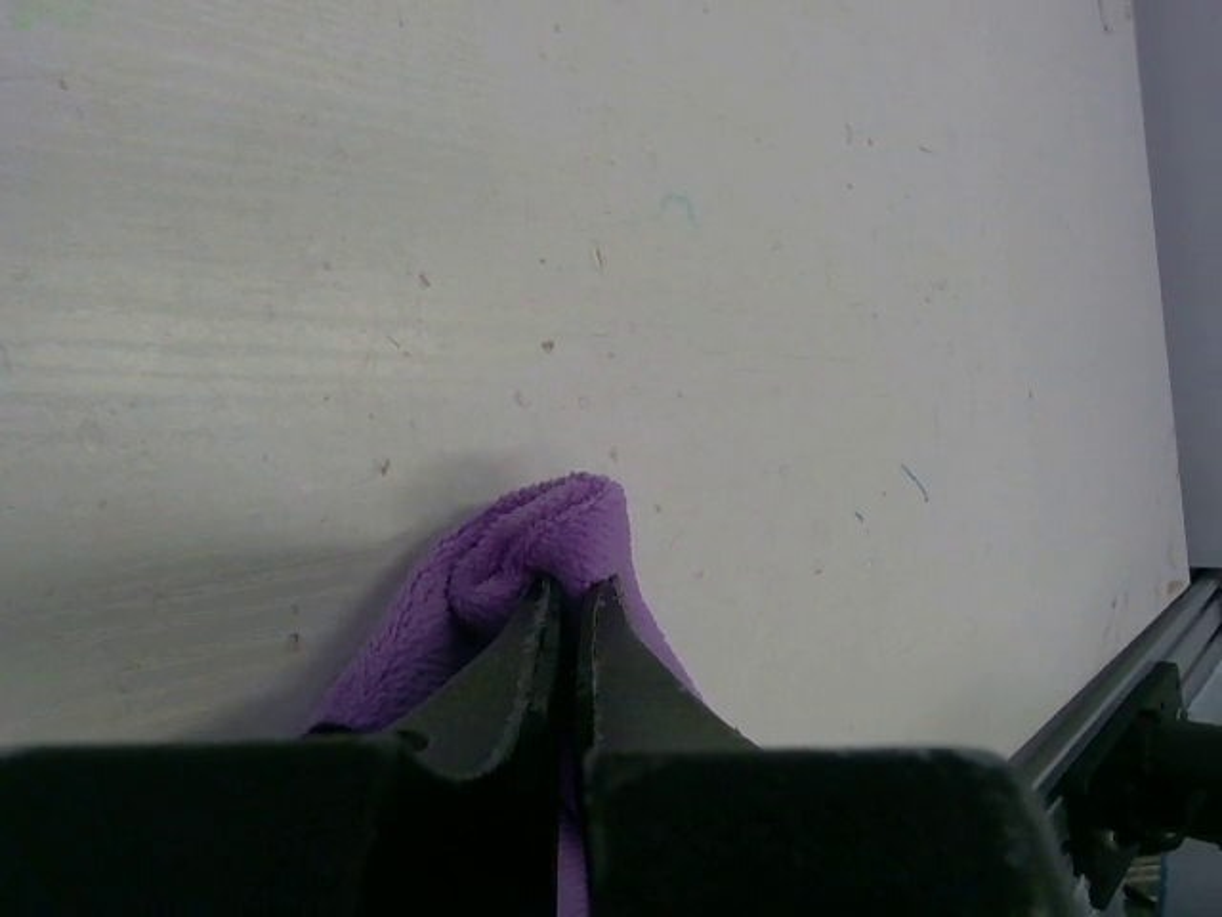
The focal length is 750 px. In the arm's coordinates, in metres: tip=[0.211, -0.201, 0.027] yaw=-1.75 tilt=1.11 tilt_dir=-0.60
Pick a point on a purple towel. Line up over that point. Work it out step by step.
Purple towel: pixel (562, 526)
Where the gripper would land: (518, 583)
Gap right in the picture ≈ -0.010 m (as if seen from straight overhead; perspective puts the point's pixel right of the landing spot)
Gap up in the picture ≈ 0.012 m
Picture right, in the arm's axes = (cos(yaw), sin(yaw)) = (cos(-1.75), sin(-1.75)) = (-0.178, -0.984)
Picture up, in the arm's axes = (-sin(yaw), cos(yaw)) = (0.984, -0.178)
Move = gap right × picture right + gap up × picture up = -0.010 × (-0.178, -0.984) + 0.012 × (0.984, -0.178) = (0.014, 0.008) m
New position = tip + move = (0.211, -0.201) + (0.014, 0.008) = (0.225, -0.193) m
Length of the move = √(0.014² + 0.008²) = 0.016 m
Lined up already (within 0.02 m)? 0.016 < 0.02, so yes
